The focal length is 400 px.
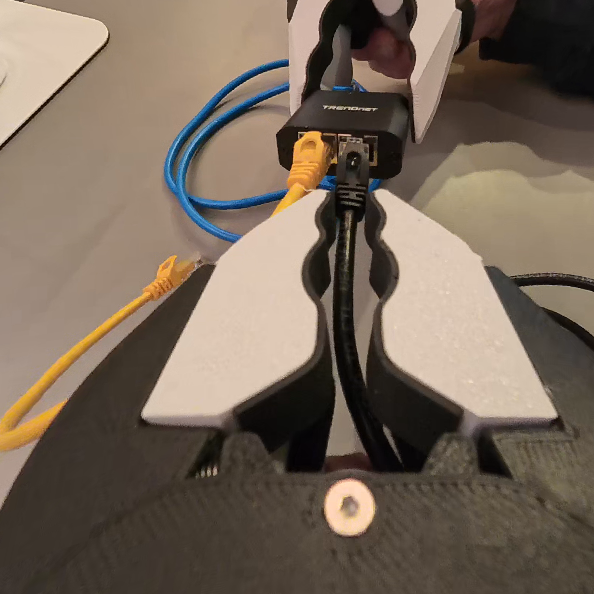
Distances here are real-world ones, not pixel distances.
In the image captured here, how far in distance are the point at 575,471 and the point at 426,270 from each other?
0.150ft

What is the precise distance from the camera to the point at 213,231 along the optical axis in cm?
26.1

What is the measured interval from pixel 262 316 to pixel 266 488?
0.034 metres

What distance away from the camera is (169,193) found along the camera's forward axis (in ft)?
0.965

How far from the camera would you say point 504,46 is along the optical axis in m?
0.262

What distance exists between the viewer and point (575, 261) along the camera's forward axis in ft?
0.782

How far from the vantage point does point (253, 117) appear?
312 millimetres

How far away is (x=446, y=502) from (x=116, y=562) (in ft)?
0.125

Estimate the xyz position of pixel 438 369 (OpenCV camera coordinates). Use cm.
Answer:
(2.5, 1.2, 7.0)

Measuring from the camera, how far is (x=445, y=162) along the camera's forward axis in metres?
0.276

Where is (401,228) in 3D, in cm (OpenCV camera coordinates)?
(2.8, -1.9, 10.2)

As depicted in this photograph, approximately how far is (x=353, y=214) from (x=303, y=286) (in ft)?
0.160

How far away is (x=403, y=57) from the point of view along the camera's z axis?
23.1 centimetres

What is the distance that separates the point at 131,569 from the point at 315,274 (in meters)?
0.060

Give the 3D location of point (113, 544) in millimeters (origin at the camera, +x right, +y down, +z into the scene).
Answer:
(-20, 27, 55)

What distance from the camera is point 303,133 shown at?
160 millimetres

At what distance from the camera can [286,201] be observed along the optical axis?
0.140 m
